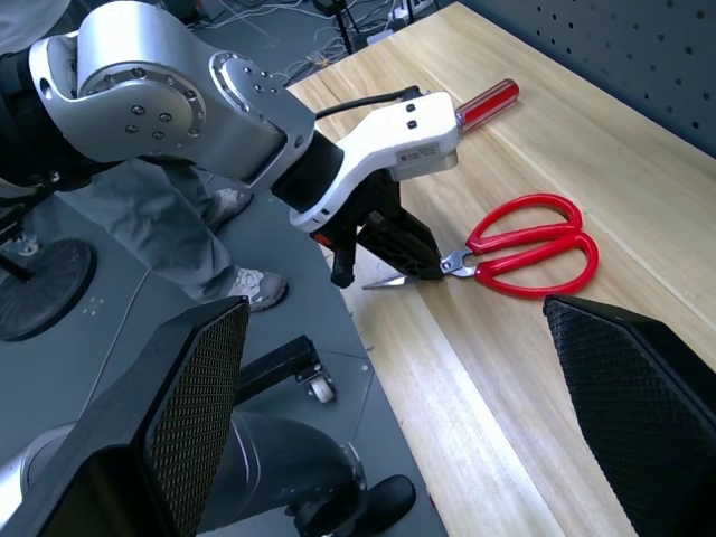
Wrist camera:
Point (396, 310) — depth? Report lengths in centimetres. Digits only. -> 33.5
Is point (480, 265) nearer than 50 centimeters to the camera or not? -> yes
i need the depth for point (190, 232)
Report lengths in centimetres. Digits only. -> 113.1
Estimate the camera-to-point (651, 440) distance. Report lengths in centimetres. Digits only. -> 6.8
